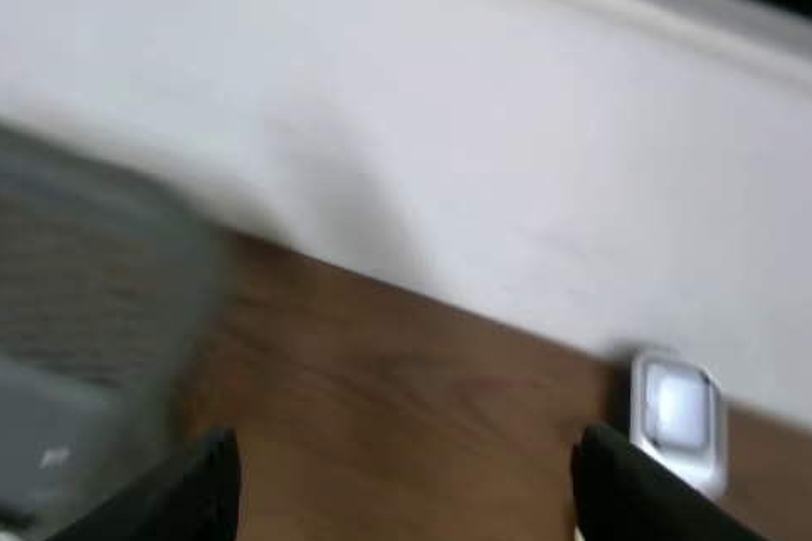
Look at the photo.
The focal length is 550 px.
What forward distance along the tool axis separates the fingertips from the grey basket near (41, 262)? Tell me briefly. Roughly 228 mm.
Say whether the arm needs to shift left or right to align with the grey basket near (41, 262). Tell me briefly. Left!
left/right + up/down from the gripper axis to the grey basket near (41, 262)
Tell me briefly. Move the gripper 223 mm left and 76 mm down.
